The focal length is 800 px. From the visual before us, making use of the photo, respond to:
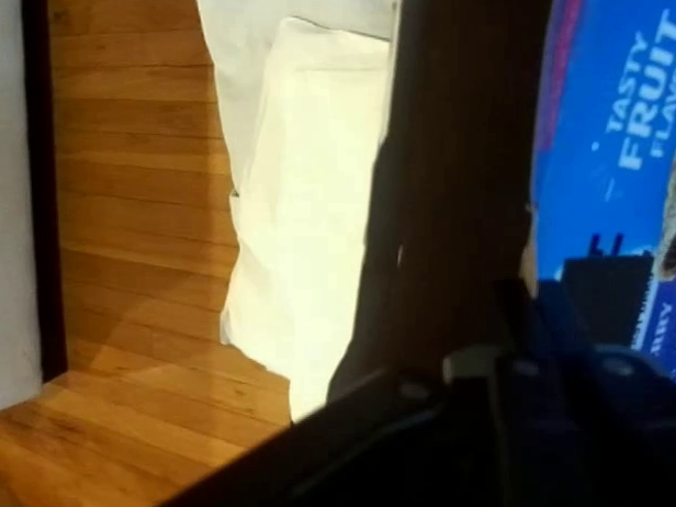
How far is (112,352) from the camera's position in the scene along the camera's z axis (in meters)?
1.75

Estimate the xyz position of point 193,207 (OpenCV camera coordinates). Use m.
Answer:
(-0.272, -0.087, 1.546)

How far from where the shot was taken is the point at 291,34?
1.162ft

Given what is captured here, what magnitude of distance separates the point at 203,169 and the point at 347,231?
1.20 m

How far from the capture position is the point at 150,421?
5.618 feet

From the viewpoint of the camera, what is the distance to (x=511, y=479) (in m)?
0.09

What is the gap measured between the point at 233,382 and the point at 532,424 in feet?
4.86

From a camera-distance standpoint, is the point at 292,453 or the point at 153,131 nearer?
the point at 292,453

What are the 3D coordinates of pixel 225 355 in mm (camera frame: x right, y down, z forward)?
(-212, 193, 1552)

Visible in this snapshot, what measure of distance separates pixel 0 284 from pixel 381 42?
154.8 cm

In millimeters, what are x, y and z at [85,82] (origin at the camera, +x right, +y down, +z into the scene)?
(-515, -350, 1674)

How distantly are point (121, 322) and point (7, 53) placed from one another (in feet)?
1.93

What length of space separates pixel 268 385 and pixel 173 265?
1.020 ft

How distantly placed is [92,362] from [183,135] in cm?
58.5

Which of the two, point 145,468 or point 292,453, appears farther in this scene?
point 145,468

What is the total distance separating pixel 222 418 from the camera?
158.2cm

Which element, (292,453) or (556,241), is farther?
(556,241)

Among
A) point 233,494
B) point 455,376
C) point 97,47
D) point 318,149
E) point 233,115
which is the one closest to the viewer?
point 233,494

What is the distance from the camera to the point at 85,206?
1.73m

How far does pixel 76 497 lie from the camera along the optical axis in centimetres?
190.8

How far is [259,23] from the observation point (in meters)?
0.38

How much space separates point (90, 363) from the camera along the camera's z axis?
180.3cm

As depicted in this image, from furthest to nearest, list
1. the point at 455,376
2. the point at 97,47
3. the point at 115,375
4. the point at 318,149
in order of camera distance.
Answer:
the point at 115,375
the point at 97,47
the point at 318,149
the point at 455,376
